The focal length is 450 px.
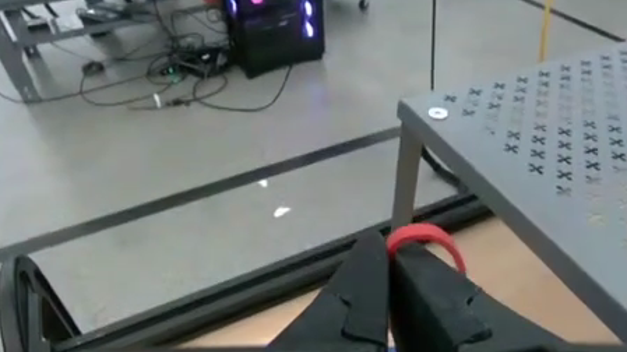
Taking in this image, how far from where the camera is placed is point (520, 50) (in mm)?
2386

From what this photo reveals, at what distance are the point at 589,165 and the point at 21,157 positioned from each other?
2164 millimetres

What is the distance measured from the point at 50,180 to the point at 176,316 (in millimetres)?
1751

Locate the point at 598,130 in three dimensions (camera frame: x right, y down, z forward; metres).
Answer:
(0.133, -0.021, 0.200)

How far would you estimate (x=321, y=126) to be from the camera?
6.363 feet

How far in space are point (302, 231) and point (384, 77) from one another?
3.565ft

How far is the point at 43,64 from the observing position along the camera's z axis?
8.357 ft

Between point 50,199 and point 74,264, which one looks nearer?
point 74,264

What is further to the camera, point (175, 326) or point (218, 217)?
point (218, 217)

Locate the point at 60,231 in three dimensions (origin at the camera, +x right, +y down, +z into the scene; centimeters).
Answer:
(-84.0, 18.4, 156.1)

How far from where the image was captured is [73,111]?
2168mm

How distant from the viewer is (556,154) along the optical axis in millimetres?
188

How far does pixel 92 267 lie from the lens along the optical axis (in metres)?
1.431

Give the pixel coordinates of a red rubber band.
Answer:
[423, 231]

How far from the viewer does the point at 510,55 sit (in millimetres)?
2349

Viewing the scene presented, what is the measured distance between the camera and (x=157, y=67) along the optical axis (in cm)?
243.3

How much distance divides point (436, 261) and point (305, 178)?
159.9 centimetres

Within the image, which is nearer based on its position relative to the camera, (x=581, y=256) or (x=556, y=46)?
(x=581, y=256)
